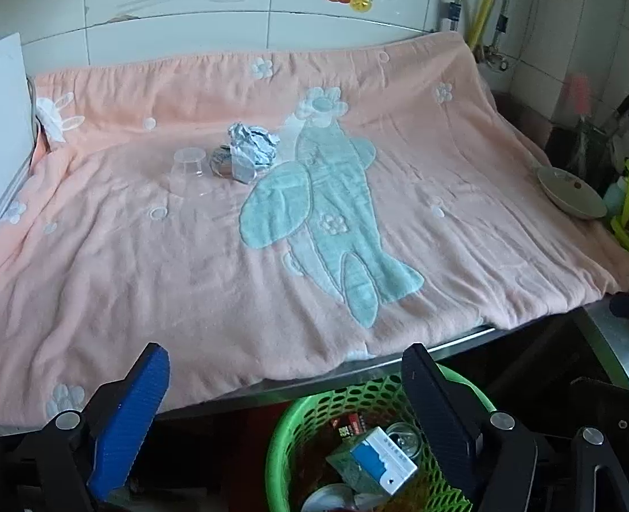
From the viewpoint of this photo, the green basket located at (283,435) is 30.5 cm away.
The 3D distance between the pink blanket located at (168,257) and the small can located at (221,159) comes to 17.0 cm.
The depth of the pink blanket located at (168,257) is 36.0 cm.
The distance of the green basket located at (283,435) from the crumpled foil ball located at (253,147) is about 34.4 cm.
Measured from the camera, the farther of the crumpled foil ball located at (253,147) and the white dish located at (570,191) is the white dish.
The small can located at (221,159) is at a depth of 46.0 cm.
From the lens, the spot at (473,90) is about 61.3 cm away.
